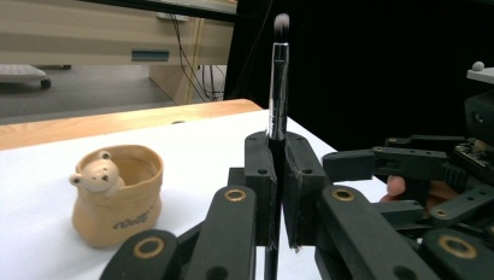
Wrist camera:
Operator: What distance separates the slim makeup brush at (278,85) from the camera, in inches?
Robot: 3.6
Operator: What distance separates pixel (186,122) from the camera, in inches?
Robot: 21.1
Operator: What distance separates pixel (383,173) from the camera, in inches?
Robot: 7.9
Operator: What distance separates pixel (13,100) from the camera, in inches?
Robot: 57.1
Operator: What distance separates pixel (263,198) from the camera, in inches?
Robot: 3.1
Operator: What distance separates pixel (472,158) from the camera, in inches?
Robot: 6.9
